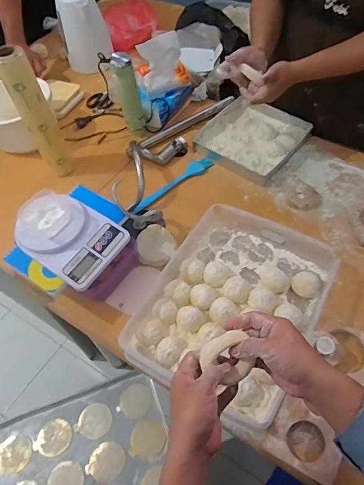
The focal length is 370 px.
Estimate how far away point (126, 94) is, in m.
0.936
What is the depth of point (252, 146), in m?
0.965
